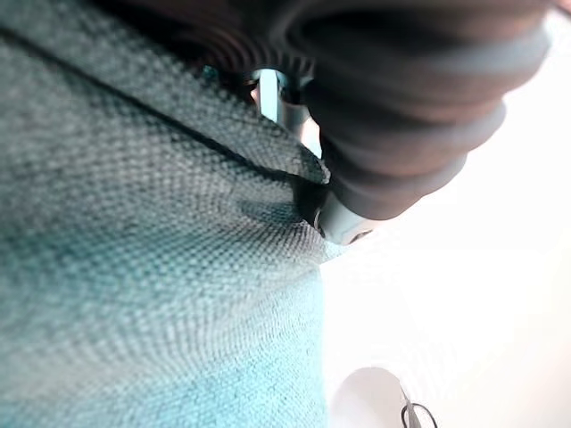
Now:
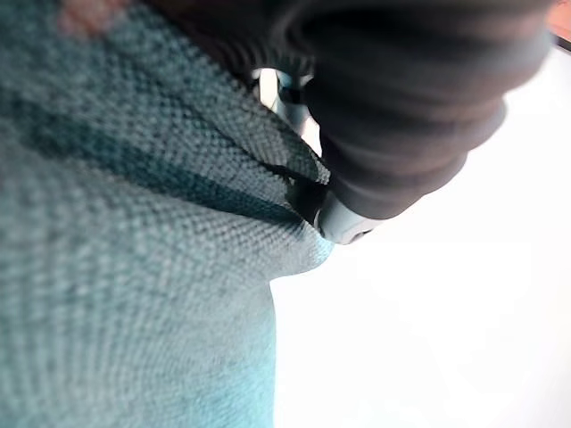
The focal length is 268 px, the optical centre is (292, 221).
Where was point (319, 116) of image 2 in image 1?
on the gripper
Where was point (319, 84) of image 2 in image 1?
on the gripper
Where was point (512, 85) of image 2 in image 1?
on the gripper
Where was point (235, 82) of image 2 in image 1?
on the gripper
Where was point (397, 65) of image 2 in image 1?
on the gripper
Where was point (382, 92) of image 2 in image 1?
on the gripper
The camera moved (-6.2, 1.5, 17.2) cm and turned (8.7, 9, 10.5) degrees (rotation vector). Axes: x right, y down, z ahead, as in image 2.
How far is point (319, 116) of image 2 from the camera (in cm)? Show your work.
In image 1: it moves with the camera, so can't triangulate
Depth ~ 6.6 cm
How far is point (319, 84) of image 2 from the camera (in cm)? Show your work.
In image 1: it moves with the camera, so can't triangulate
Depth ~ 6.3 cm
